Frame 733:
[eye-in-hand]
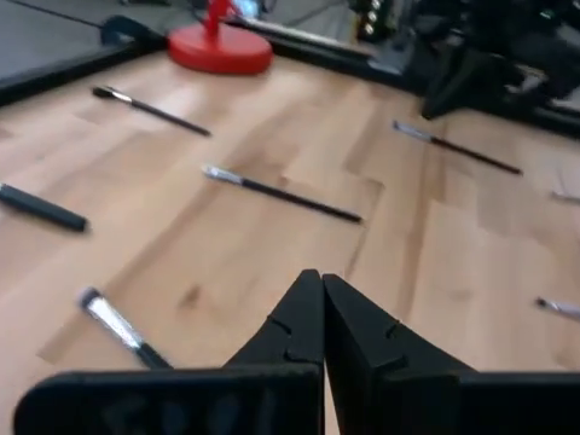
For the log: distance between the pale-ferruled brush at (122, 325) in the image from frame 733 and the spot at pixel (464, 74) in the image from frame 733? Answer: ~385 millimetres
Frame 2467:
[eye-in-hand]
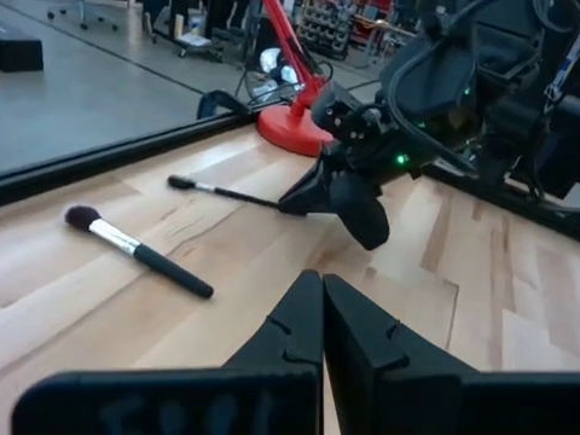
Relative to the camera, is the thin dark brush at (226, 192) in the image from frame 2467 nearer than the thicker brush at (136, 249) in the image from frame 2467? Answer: nope
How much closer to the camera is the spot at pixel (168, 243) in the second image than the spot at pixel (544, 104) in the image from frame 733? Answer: 220 millimetres
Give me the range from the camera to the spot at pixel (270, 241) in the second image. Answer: ~373 millimetres
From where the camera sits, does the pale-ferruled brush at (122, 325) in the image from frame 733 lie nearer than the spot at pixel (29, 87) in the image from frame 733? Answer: yep
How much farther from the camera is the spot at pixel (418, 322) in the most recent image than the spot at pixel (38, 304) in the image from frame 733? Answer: 118 millimetres
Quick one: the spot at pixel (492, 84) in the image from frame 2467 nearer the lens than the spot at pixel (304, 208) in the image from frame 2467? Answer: yep
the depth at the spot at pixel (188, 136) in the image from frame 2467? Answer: ~502 millimetres
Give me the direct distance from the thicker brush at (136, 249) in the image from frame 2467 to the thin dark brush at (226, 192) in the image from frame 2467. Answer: ~141 millimetres
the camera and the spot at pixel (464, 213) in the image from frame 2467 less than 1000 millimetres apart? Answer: yep
